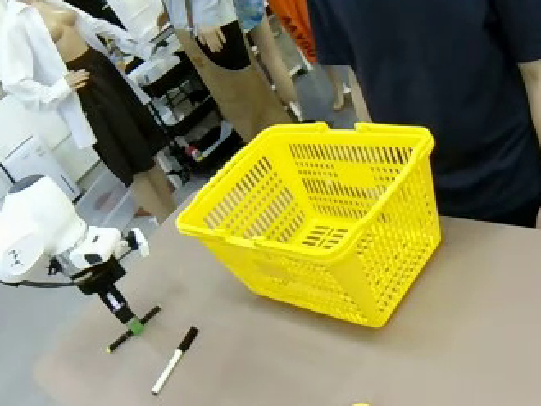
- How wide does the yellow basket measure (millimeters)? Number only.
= 390
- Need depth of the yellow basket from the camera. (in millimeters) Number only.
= 1060
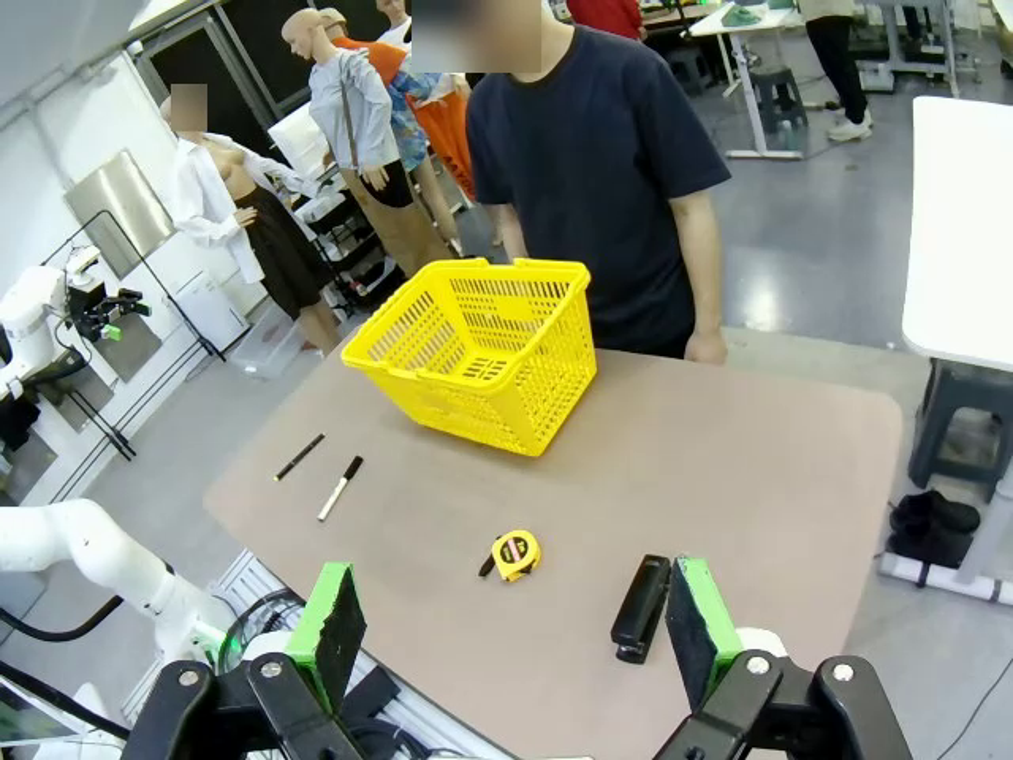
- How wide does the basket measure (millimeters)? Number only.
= 394
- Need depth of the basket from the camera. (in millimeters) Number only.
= 1061
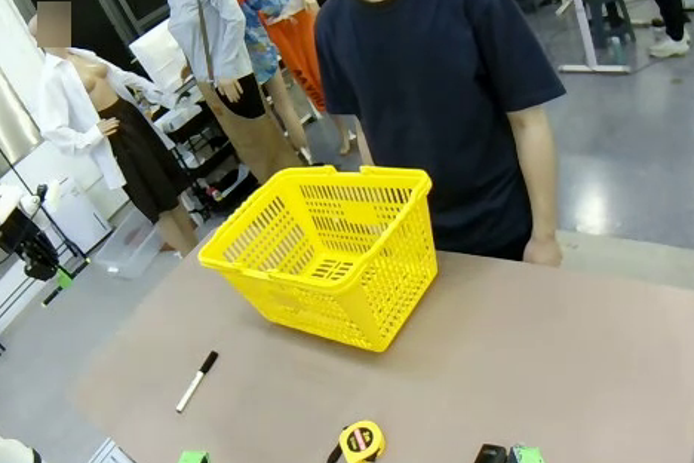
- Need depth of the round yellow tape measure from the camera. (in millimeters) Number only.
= 704
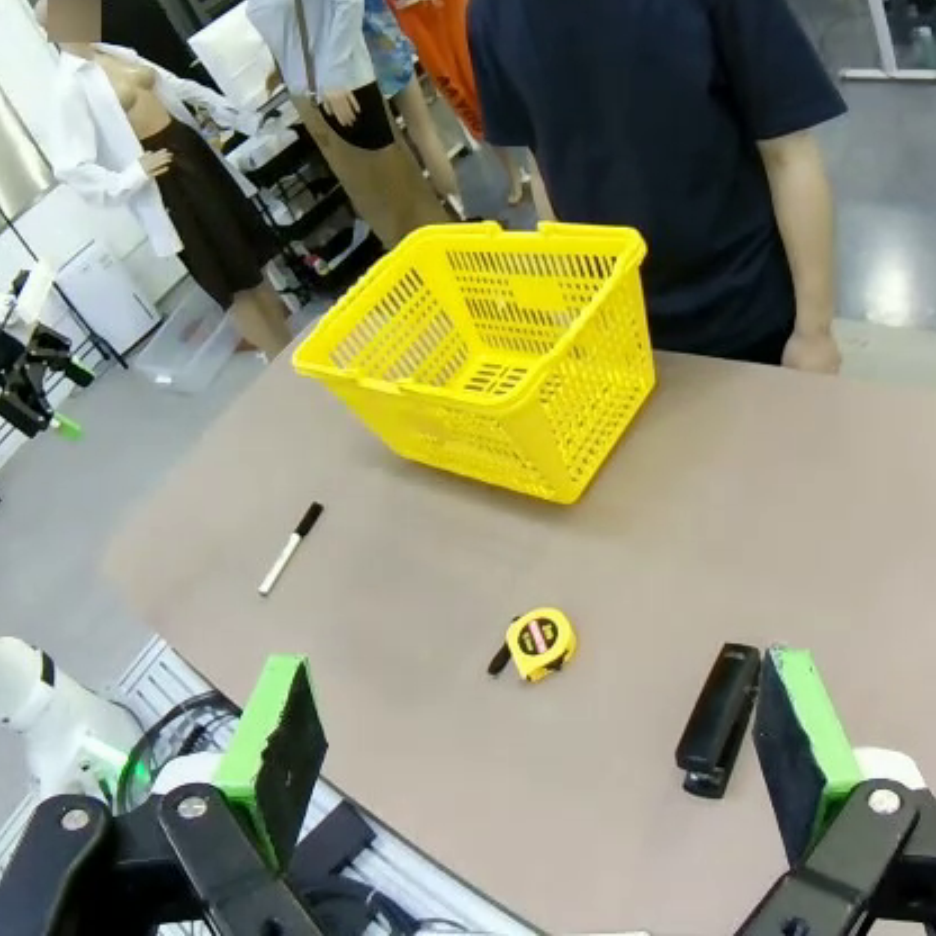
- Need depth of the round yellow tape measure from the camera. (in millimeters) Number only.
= 704
